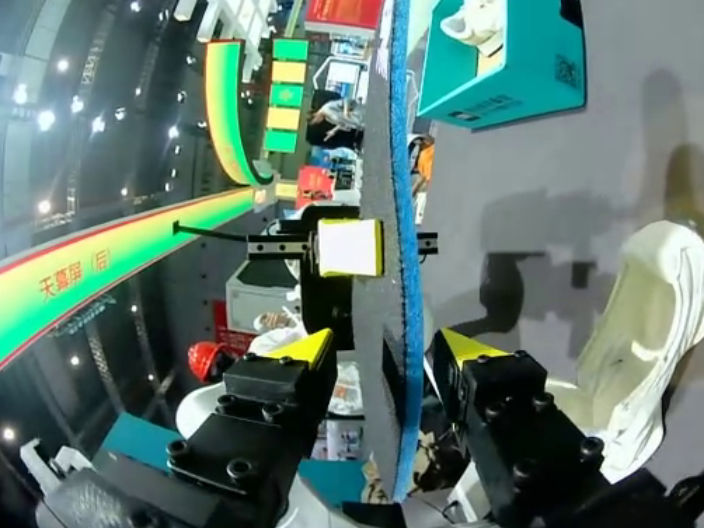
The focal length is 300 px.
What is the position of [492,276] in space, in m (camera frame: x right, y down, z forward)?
(0.256, 0.028, 0.502)

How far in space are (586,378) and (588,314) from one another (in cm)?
12.3

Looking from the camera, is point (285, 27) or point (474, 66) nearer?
point (474, 66)

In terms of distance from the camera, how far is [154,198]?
237.68 inches

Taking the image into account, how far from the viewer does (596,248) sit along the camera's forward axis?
0.262 m

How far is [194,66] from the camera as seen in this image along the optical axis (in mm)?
5528

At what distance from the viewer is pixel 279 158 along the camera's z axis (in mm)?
7789

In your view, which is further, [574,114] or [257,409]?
[574,114]

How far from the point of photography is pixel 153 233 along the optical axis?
5.903 metres

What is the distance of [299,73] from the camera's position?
680.2 centimetres

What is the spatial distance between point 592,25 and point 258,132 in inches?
333.20

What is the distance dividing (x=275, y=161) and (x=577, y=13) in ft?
27.512

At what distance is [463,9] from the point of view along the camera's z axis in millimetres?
372

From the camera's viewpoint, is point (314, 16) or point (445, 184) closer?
point (445, 184)

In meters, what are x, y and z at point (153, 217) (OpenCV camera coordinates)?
(-4.707, -0.903, 5.816)

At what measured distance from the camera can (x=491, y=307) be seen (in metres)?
0.498

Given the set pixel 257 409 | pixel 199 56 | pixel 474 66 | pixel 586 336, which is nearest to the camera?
pixel 257 409

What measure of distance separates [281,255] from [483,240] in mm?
472

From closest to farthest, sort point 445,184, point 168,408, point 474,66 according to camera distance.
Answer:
point 474,66 < point 445,184 < point 168,408

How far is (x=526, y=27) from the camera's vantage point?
221 millimetres

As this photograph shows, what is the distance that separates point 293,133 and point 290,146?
35.7 centimetres

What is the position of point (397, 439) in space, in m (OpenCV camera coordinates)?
(0.013, 0.059, 0.086)

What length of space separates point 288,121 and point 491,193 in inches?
313.83
